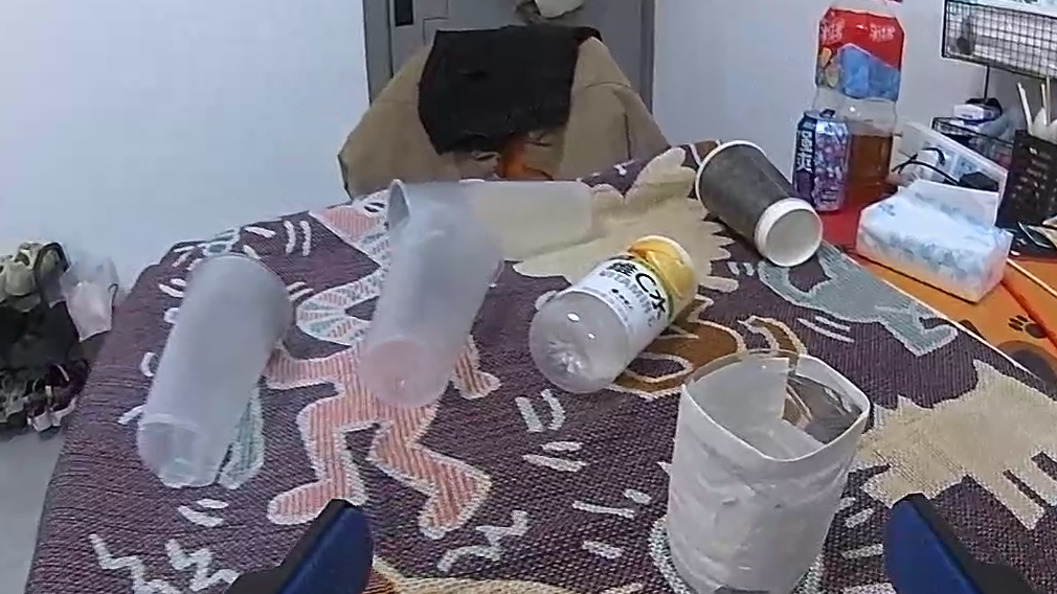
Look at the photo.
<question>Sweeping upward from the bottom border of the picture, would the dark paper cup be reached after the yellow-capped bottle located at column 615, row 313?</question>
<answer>Yes.</answer>
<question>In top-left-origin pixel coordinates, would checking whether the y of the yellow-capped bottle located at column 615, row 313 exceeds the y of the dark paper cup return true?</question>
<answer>Yes.</answer>
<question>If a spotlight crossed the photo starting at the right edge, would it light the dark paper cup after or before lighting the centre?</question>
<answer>Before.</answer>
